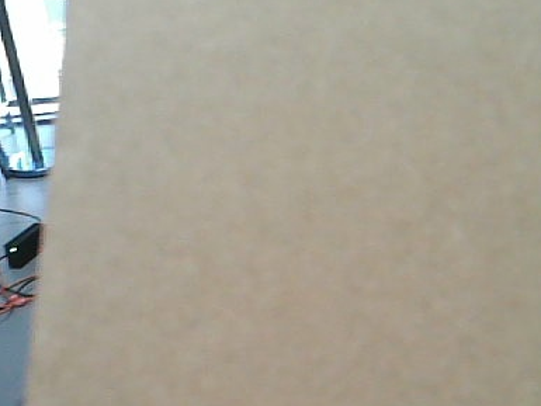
[request] How much distance separates the camera from the spot at pixel (260, 193) (mm)? Digits only.
[reply] 64
[request] So how far away from us is the cardboard box near (302, 253) in this picture (mm)? Digits only.
[reply] 64
[request] Along the viewing direction, how far away is the spot at pixel (257, 120) (mm)? Digits only.
[reply] 64
[request] Tell me if the spot at pixel (160, 350) is nearer to the camera than 170 millimeters. Write 1 for yes and 0 for no.
[reply] 1
[request] Does the gap between the lens and the spot at pixel (439, 372) exceed 200 millimeters? Write 1 for yes and 0 for no.
[reply] 0
[request] what depth is the spot at pixel (238, 121) at
[mm] Digits only.
[reply] 64
